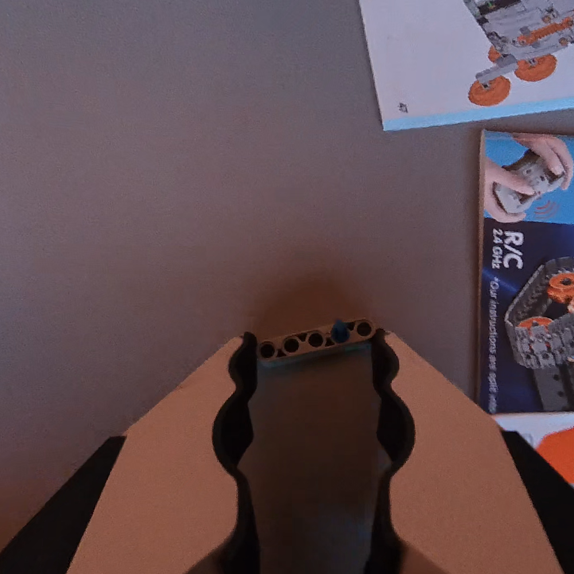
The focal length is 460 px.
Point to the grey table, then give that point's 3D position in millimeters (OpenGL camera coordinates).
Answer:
[9, 125], at (-101, 55, -196)

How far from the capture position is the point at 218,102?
7.65 inches

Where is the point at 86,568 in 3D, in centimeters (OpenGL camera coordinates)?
(-2.9, -4.2, -6.3)

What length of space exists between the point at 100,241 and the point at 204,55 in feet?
0.275

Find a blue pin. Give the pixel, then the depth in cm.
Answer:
(339, 332), 14.7 cm

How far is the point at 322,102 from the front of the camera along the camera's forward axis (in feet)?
0.629

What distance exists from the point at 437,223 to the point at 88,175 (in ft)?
0.420

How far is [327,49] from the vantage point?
20.0cm

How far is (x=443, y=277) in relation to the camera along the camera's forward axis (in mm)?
163

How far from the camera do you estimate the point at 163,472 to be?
0.266 feet

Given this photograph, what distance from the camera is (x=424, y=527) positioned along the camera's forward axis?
6.6 centimetres

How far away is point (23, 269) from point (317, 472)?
0.406 feet

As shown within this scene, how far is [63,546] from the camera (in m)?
0.067

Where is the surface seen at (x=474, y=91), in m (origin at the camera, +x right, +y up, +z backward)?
(0.072, 0.070, -0.188)

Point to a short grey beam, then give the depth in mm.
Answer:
(301, 344), 147 mm

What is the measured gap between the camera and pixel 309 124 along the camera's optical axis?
0.618 feet
